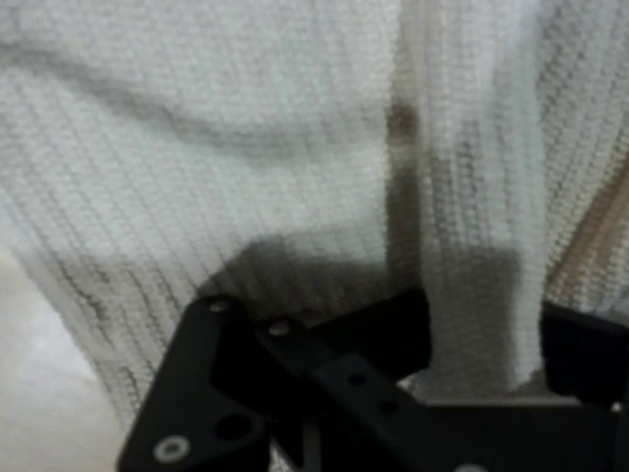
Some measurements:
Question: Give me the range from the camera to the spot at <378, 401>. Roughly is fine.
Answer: 3 in.

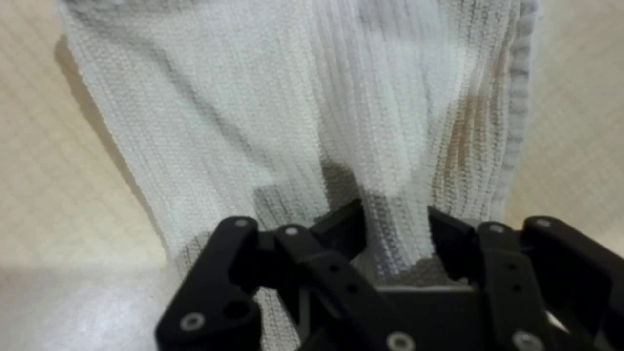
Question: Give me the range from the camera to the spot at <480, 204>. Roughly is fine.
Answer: 6 in.

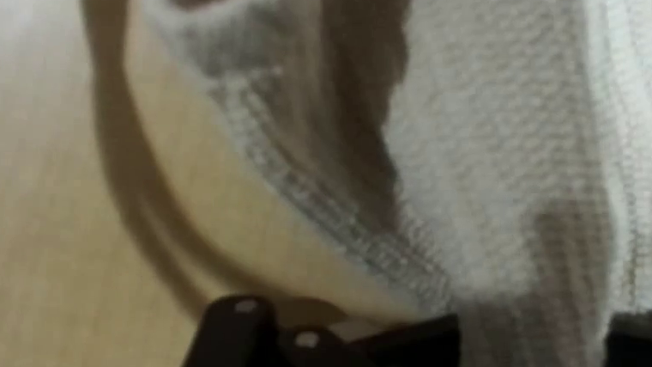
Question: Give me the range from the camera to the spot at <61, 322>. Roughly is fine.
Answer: 6 in.

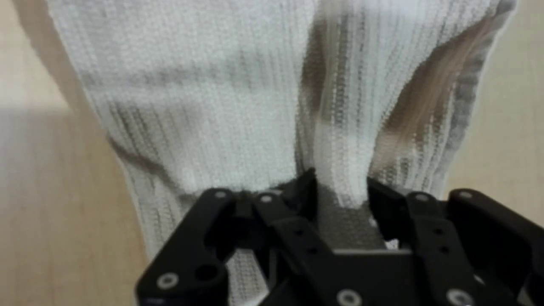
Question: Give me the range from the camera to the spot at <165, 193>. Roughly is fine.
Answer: 6 in.

